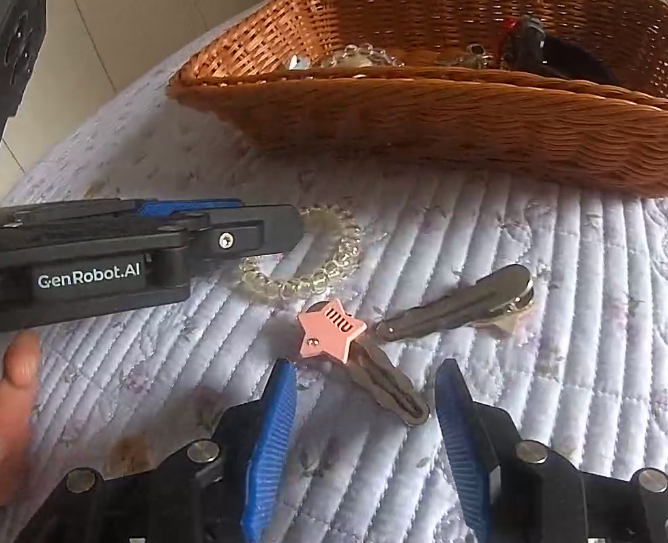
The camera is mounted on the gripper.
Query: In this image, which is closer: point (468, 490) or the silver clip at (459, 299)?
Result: Point (468, 490).
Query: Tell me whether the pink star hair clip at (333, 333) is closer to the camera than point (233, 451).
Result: No.
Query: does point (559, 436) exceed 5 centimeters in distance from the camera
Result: Yes.
